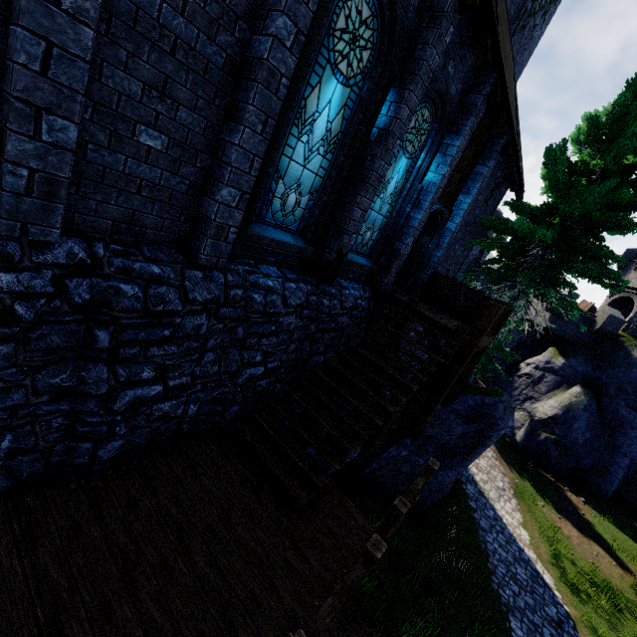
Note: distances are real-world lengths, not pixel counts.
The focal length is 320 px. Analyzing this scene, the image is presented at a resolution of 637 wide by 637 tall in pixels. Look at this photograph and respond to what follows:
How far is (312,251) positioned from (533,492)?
21.3m

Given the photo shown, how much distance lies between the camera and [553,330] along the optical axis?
27250mm

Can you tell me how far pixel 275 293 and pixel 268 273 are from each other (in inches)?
15.0

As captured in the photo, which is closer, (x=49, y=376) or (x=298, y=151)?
(x=49, y=376)

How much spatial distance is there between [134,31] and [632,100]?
1514 centimetres

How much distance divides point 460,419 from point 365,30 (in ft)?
35.8

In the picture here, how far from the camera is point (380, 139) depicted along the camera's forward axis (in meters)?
6.06

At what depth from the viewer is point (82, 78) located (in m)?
2.67

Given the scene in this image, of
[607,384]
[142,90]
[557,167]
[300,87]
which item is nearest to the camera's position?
[142,90]

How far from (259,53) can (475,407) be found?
11.4m

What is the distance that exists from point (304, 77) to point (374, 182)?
7.67 feet

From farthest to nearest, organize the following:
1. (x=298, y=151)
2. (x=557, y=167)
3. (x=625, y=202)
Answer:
(x=557, y=167), (x=625, y=202), (x=298, y=151)

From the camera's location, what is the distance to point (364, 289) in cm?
905

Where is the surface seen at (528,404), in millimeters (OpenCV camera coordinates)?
(16312, 6703, 24797)

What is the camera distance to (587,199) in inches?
405

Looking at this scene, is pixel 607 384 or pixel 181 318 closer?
pixel 181 318

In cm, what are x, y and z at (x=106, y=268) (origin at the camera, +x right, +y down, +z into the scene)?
(-244, -58, 365)

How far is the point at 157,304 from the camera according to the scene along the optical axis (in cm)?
410

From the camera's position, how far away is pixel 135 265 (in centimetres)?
385

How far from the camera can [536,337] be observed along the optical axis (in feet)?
92.6

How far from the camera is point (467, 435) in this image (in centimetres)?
1138

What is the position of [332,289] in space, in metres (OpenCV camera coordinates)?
(0.33, -0.68, 7.36)
